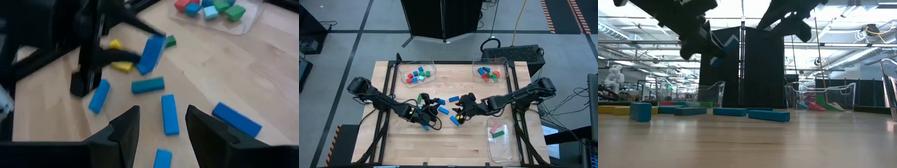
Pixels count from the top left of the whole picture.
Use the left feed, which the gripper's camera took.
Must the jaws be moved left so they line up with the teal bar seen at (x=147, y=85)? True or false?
true
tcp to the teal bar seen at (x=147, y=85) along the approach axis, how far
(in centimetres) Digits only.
21.2
